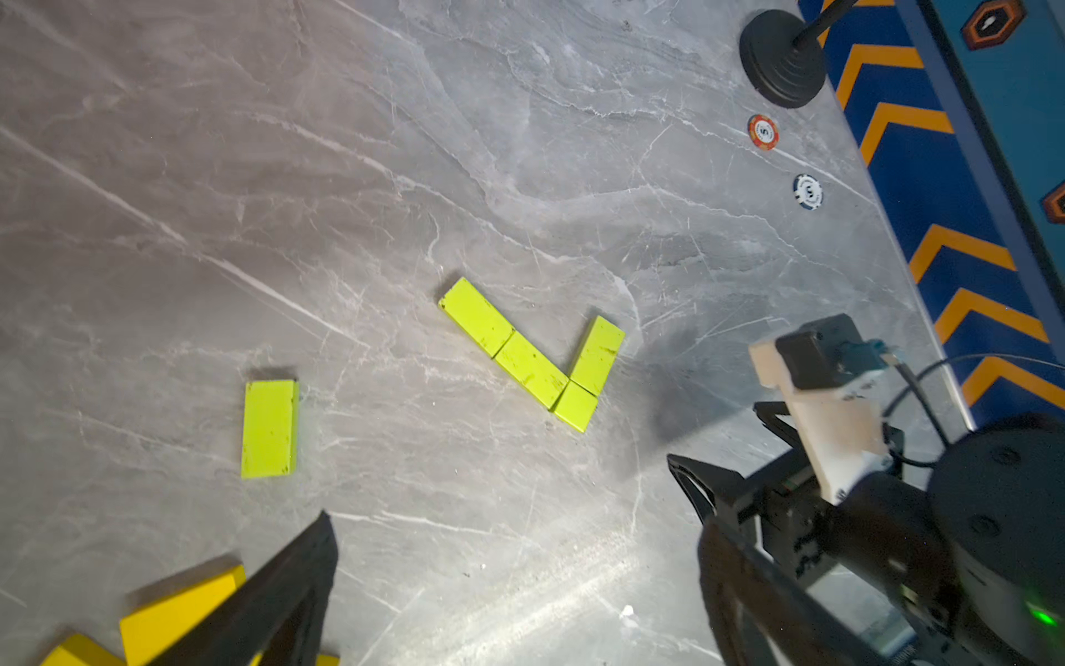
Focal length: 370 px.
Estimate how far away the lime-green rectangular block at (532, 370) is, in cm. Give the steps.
Actual size ≈ 5.9 cm
Edge pixels: (504, 344), (559, 395)
Size in the image = √((559 − 504)² + (395 − 344)²) = 75 px
Distance = focal length × actual size ÷ size in the image = 370 × 5.9 ÷ 75 = 29.1 cm
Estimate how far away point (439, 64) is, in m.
0.35
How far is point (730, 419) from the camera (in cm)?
35.8
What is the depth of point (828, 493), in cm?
21.1
